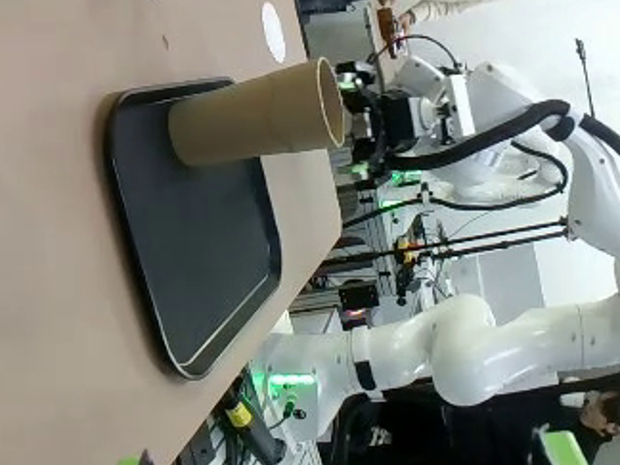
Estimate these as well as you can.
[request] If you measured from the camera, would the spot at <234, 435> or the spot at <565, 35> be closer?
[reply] The spot at <234, 435>.
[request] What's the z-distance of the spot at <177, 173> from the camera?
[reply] ~0.697 m.
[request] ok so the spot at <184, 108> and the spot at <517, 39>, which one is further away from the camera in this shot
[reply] The spot at <517, 39>.
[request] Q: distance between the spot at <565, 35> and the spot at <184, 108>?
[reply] ~3.363 m.
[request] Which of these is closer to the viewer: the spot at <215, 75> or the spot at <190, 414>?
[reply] The spot at <190, 414>.
